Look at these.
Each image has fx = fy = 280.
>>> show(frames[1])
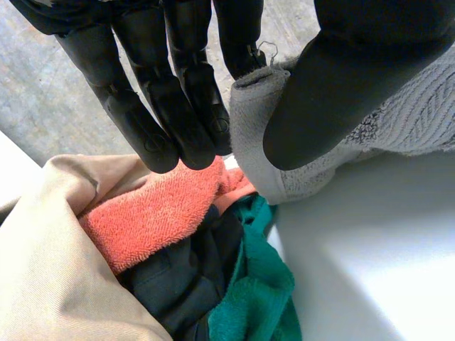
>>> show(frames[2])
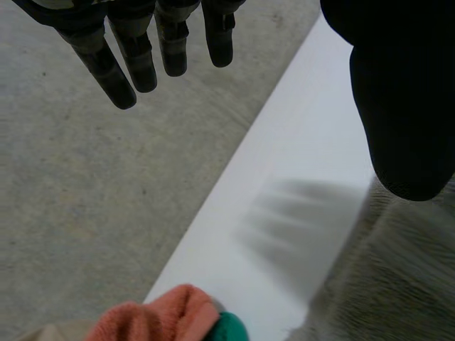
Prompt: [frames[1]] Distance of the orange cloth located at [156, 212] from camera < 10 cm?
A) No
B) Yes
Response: A

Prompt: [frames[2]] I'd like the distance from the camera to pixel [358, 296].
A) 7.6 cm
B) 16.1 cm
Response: B

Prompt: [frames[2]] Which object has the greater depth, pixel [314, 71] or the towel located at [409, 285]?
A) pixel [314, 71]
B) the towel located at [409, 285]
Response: A

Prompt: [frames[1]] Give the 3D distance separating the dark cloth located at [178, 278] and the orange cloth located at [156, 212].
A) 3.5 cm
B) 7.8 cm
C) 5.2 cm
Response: C

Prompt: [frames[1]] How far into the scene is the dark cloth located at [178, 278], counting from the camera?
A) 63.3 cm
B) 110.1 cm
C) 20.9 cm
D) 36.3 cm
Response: C

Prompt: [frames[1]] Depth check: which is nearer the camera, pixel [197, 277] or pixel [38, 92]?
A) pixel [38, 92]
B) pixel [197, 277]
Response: B

